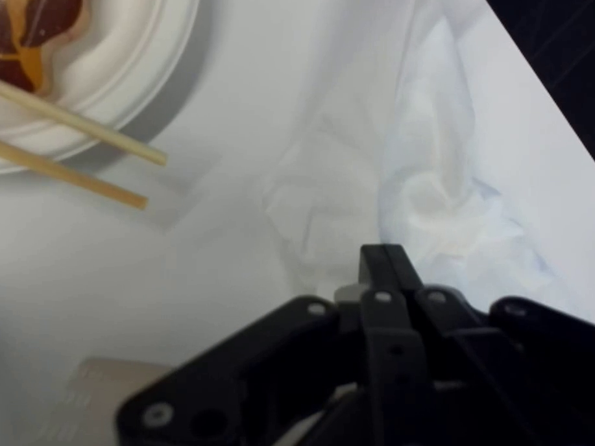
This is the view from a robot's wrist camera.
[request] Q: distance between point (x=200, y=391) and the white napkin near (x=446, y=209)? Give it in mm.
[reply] 136
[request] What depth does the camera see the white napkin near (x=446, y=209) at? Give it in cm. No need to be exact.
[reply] 20
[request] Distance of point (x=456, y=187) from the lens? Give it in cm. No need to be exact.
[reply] 20
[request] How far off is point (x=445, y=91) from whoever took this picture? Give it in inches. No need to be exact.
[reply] 8
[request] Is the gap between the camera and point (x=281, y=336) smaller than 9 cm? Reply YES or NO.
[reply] NO
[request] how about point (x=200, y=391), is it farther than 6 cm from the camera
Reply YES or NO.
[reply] YES
